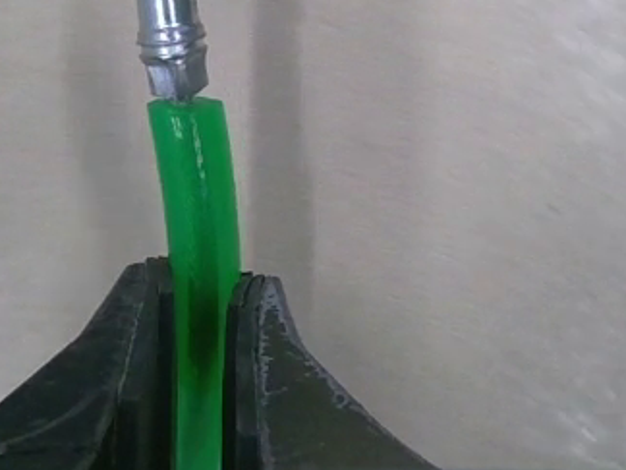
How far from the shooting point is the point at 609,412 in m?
0.191

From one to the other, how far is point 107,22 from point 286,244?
62mm

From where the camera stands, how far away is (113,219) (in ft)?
0.587

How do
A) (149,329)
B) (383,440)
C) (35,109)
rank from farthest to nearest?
1. (35,109)
2. (149,329)
3. (383,440)

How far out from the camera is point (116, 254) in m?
0.180

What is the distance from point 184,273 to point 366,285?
0.059 m

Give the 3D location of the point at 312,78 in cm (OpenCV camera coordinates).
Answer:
(-0.1, -3.4, 17.9)

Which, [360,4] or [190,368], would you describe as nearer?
[190,368]

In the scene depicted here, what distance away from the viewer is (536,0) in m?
0.181

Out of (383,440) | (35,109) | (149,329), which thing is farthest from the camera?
(35,109)

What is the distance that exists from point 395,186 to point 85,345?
0.096m

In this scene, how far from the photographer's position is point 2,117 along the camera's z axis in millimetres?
175

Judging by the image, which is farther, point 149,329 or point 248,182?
point 248,182

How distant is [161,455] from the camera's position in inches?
3.28

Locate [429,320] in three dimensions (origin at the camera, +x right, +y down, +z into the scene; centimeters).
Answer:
(2.5, 1.8, 18.6)

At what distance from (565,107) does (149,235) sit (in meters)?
0.095

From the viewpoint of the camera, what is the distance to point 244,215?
181mm

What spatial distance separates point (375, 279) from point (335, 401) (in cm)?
9.6

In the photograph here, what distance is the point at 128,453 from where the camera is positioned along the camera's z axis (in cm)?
7.6

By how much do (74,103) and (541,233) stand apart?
0.106m

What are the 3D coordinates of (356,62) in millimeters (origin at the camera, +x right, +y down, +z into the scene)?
(9, -38, 180)

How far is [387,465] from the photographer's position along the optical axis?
74 mm

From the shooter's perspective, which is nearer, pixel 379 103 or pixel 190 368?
pixel 190 368
